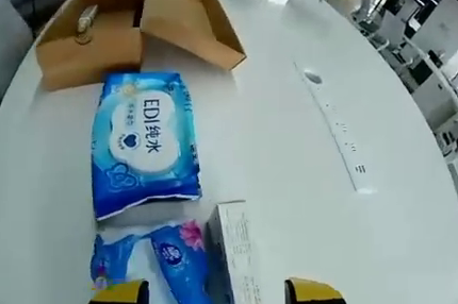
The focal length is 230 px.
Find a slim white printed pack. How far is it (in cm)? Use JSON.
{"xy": [228, 224], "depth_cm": 17.8}
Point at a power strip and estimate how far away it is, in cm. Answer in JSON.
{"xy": [354, 158], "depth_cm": 32.9}
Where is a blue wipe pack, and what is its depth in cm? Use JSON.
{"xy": [166, 256], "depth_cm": 16.9}
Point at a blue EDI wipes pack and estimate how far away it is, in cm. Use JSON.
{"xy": [145, 161], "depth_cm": 21.3}
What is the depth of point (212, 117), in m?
0.297
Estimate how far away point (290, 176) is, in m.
0.285
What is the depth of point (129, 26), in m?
0.357
